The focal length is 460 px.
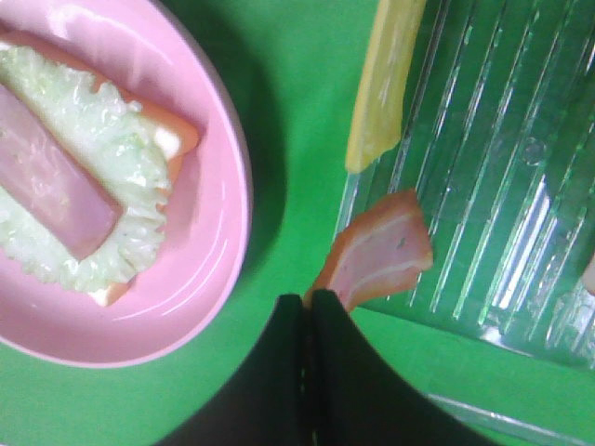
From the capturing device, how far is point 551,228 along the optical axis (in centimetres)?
20.2

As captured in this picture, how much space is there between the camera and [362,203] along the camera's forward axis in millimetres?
218

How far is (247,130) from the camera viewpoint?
0.221 metres

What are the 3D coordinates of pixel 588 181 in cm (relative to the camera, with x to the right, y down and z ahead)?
(11.9, -1.0, 19.3)

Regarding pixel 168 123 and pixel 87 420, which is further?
pixel 87 420

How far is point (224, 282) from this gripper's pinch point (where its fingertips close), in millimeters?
106

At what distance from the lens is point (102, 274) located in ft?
0.757

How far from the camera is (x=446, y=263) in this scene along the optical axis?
218 mm

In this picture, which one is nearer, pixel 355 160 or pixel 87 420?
pixel 355 160

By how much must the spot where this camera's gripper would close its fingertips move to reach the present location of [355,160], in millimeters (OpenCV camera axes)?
(16, -44, 10)

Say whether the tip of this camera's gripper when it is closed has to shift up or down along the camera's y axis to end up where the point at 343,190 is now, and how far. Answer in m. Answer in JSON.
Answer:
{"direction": "up", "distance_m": 0.039}

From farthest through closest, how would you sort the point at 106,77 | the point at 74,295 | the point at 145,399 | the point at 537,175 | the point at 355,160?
the point at 145,399
the point at 74,295
the point at 106,77
the point at 537,175
the point at 355,160

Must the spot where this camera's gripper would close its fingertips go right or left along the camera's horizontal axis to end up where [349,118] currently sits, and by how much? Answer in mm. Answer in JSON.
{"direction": "right", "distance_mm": 23}

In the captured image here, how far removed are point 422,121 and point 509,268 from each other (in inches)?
3.07

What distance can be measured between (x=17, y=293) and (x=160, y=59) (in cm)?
16.1

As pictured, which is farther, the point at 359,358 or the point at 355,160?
the point at 355,160

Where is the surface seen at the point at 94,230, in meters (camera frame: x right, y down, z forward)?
(-0.094, 0.011, 0.217)

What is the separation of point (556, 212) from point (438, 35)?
0.295 feet

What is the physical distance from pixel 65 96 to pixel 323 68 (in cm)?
11.3

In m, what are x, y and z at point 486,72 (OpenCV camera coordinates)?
(0.076, -0.054, 0.189)

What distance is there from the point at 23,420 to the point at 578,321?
1.164 feet

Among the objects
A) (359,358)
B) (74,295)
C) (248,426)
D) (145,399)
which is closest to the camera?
(248,426)

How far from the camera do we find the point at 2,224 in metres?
0.234

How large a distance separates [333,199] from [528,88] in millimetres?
94

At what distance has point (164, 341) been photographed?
0.796 ft

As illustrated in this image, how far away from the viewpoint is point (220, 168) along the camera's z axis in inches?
8.72

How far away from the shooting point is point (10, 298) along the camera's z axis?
0.871 feet
